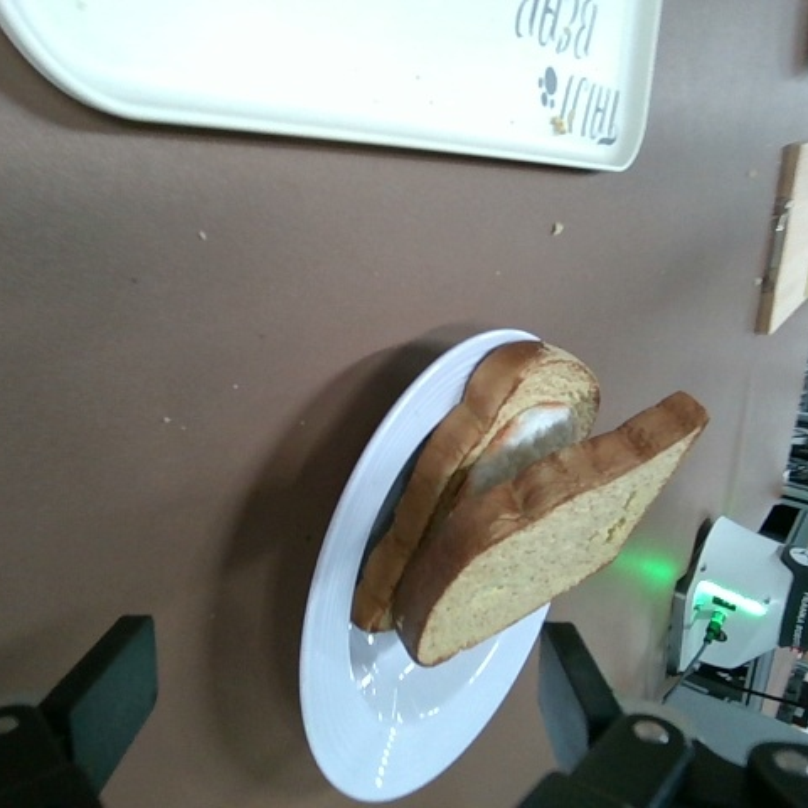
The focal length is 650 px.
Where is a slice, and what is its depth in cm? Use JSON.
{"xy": [524, 539], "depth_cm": 24.3}
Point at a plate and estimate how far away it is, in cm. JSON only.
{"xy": [389, 722], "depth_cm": 29.4}
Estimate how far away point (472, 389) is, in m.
0.267
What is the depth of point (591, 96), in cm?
36.6
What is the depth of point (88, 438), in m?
0.183
